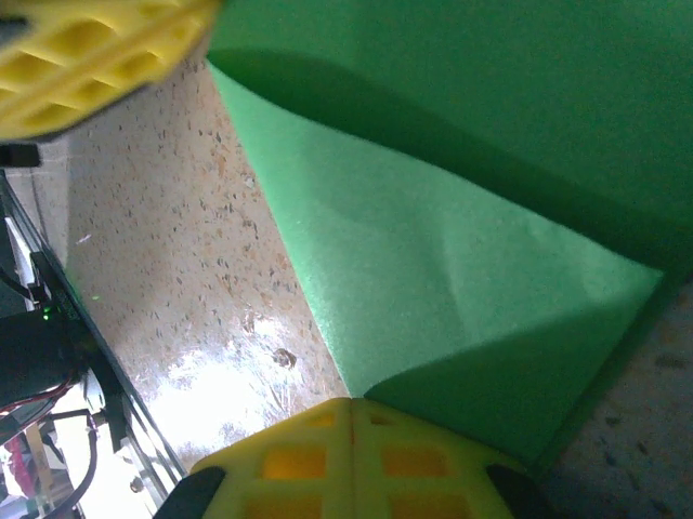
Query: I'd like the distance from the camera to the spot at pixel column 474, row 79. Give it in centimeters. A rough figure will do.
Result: That's 6 centimeters.
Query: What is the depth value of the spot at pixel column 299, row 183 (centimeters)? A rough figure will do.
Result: 9 centimeters from the camera.
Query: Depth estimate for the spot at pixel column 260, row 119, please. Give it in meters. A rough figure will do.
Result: Somewhere near 0.10 meters.
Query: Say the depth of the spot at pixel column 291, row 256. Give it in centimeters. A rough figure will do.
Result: That's 10 centimeters.
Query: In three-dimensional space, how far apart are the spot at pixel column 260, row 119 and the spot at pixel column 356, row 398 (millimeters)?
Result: I'd say 66 millimeters.
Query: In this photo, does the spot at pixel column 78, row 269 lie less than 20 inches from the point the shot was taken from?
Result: yes
